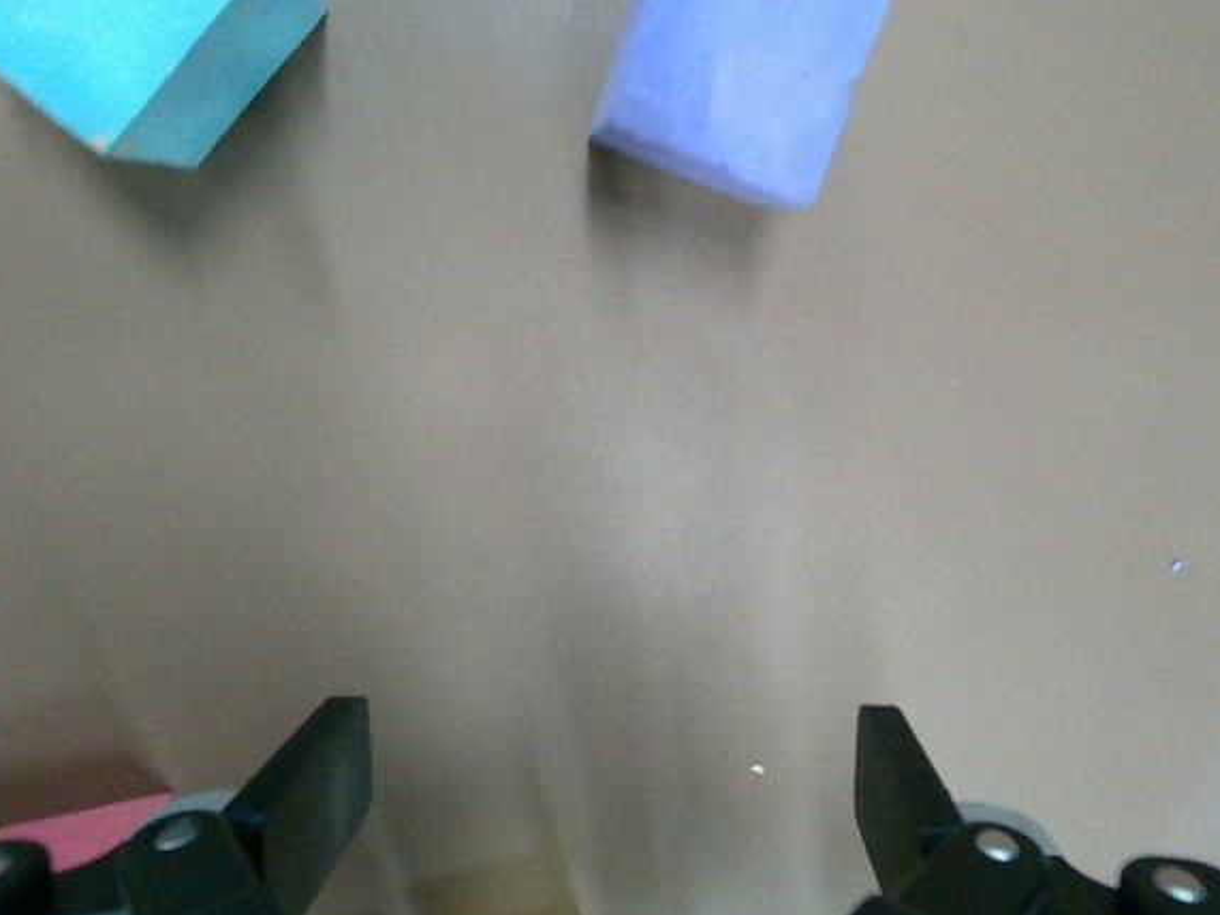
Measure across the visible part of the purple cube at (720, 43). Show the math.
Actual size ≈ 5.9 cm
Edge pixels: (632, 11), (850, 92)
Size in the image = √((850 - 632)² + (92 - 11)²) = 233 px
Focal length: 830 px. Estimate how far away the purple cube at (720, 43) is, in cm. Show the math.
Distance = focal length × actual size / size in the image = 830 × 5.9 / 233 = 21.0 cm
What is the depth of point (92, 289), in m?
0.248
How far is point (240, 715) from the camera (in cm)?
29.3
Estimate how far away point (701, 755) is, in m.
0.331
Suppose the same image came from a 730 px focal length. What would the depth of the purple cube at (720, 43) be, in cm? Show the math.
Distance = focal length × actual size / size in the image = 730 × 5.9 / 233 = 18.5 cm
